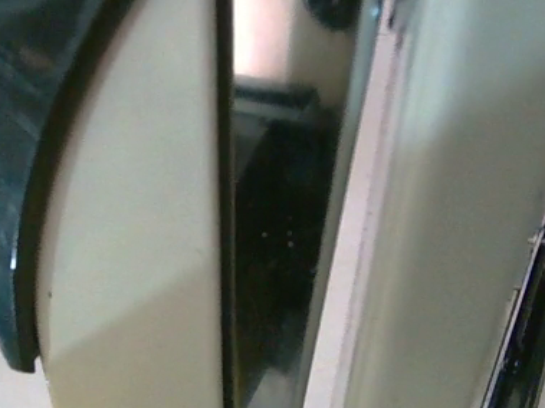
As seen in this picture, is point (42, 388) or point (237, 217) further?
point (42, 388)

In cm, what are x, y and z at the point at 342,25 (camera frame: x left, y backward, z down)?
(-0.6, -4.8, -1.5)

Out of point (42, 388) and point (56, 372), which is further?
point (42, 388)

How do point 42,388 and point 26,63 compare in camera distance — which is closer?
point 26,63

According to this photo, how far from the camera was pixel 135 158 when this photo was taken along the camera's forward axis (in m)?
0.045

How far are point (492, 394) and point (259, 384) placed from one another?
144mm

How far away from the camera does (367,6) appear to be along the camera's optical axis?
0.047m

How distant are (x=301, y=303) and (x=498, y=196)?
0.083 ft

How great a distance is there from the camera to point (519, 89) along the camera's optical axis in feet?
0.127

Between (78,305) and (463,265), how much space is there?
0.110 feet

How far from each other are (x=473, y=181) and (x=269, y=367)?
1.31 inches

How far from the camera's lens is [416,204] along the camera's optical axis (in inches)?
1.64

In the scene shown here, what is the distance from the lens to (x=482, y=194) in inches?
1.63

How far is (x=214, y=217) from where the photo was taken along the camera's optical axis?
1.85 inches

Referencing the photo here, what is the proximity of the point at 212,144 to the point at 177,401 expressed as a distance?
0.087 ft

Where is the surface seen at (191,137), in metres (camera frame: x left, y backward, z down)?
(0.006, -0.044, -0.005)

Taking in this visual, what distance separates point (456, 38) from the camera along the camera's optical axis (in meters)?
0.038

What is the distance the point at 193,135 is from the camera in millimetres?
44

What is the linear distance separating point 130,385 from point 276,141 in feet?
0.091

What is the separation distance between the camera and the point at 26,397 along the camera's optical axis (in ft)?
0.922

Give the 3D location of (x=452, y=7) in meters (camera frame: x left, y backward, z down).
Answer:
(-0.011, -0.038, -0.012)
